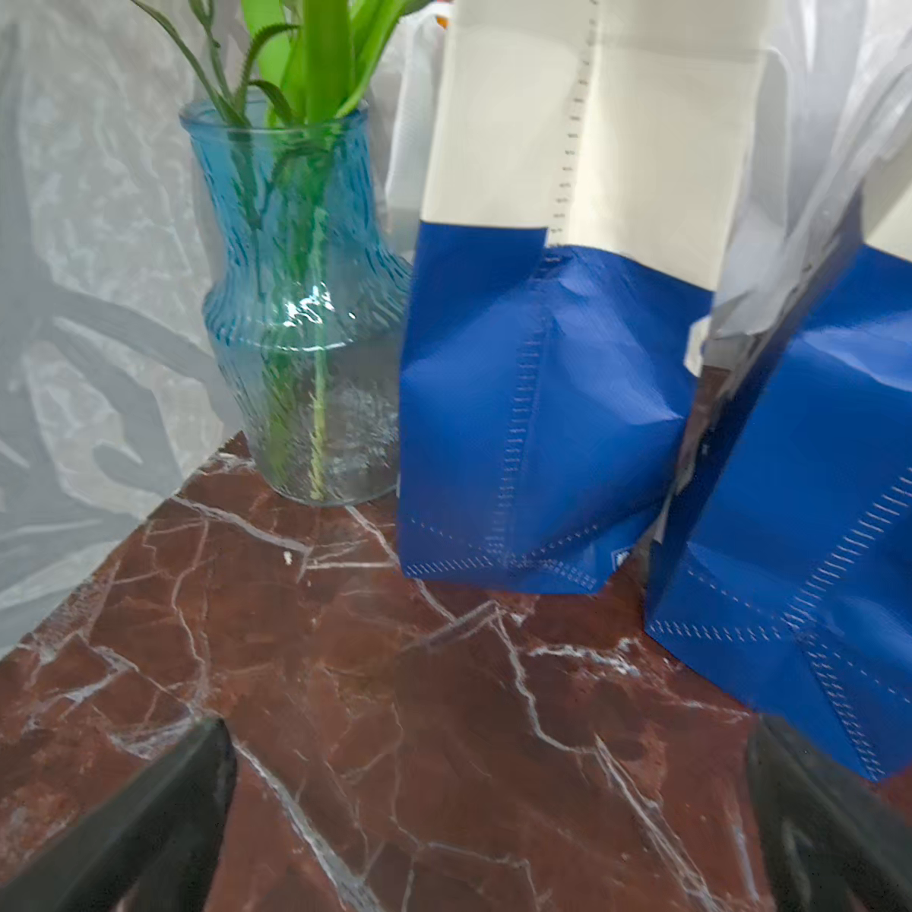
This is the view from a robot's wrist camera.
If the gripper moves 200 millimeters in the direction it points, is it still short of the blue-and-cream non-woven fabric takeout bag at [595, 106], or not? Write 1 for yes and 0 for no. 0
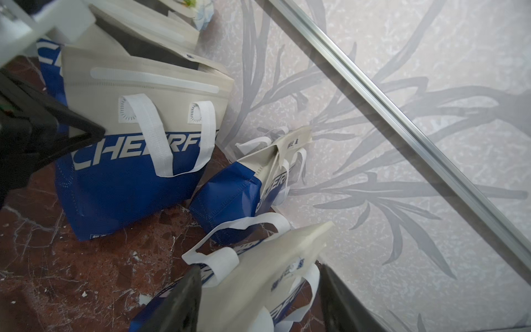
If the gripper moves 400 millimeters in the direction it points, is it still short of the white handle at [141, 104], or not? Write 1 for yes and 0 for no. 0
